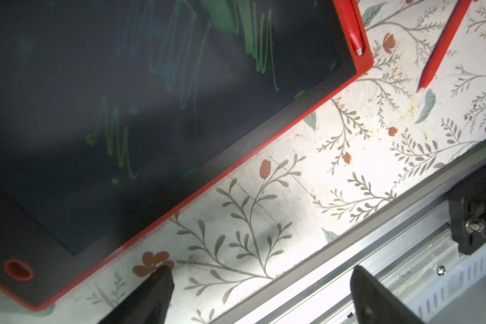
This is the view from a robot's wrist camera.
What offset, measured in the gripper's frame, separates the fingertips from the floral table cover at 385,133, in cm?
Approximately 9.3 centimetres right, 4.2 centimetres up and 7.6 centimetres forward.
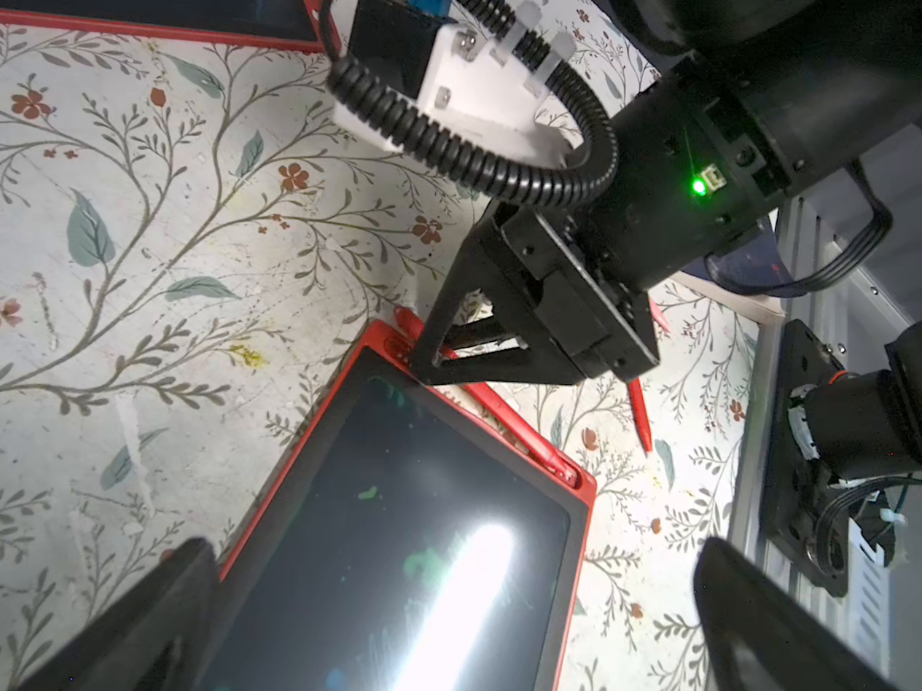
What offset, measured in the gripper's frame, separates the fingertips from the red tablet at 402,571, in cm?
Approximately 2.0 centimetres left, 9.5 centimetres down and 6.3 centimetres forward.
